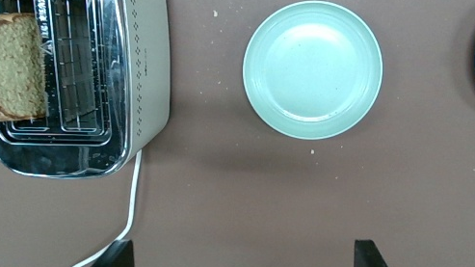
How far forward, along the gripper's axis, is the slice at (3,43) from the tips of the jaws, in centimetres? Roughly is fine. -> 19 centimetres
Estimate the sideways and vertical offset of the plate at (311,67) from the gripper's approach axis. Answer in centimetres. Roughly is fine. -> 7 centimetres right / 8 centimetres up
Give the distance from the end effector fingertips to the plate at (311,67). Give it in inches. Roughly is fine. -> 16 inches
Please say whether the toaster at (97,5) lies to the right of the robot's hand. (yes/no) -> No
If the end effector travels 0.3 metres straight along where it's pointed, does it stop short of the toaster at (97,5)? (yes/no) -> No
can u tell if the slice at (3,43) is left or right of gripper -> Left
